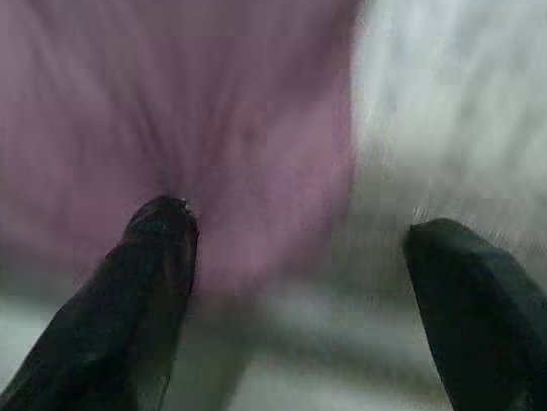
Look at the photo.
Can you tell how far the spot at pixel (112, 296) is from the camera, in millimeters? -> Looks like 61 mm.
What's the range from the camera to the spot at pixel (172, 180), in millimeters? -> It's roughly 95 mm from the lens.
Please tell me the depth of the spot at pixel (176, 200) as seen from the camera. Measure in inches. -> 3.5 in from the camera.
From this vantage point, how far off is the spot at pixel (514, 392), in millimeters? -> Around 62 mm.
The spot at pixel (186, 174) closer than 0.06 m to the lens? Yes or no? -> No
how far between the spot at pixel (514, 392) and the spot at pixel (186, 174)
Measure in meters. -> I'd say 0.074 m.
